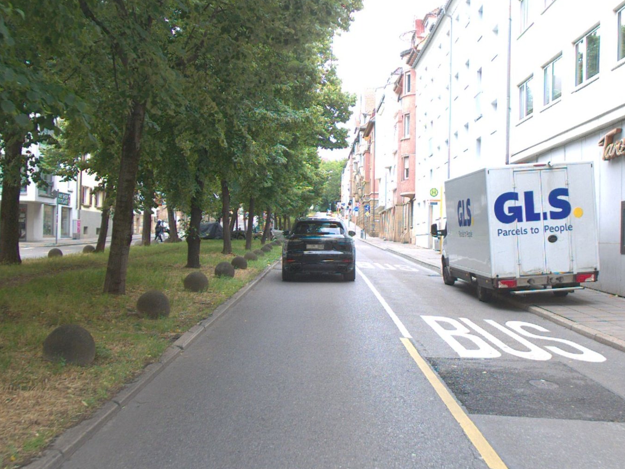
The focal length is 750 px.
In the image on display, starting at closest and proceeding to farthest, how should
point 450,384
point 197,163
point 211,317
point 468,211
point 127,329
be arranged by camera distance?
1. point 450,384
2. point 127,329
3. point 211,317
4. point 468,211
5. point 197,163

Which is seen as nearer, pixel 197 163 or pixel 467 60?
pixel 197 163

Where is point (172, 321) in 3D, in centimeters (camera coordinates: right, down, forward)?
(-194, 115, 1053)

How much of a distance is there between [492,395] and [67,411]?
3.81 metres

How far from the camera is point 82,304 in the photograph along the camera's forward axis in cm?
1121

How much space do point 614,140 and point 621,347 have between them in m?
7.70

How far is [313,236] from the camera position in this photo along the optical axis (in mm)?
19097

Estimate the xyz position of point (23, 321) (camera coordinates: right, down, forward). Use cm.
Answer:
(-375, 108, 992)

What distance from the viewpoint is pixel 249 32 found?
10.8 m

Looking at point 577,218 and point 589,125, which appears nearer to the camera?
point 577,218

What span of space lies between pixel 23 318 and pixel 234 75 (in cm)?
508

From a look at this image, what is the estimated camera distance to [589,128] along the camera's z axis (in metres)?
17.8

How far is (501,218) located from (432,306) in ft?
7.13

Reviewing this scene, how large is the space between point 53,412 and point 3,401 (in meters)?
0.49

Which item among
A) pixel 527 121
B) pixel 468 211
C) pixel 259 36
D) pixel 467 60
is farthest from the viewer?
pixel 467 60

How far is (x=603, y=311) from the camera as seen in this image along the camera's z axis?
13.7 m

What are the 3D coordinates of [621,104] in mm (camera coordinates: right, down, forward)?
(6787, -2711, 16190)

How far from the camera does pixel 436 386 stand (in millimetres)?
7477

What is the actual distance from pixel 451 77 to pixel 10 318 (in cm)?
3310

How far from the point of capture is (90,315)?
10536 millimetres

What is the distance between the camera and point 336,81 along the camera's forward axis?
35385mm

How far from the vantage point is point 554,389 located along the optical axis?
294 inches

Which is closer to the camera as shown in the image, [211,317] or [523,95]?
[211,317]
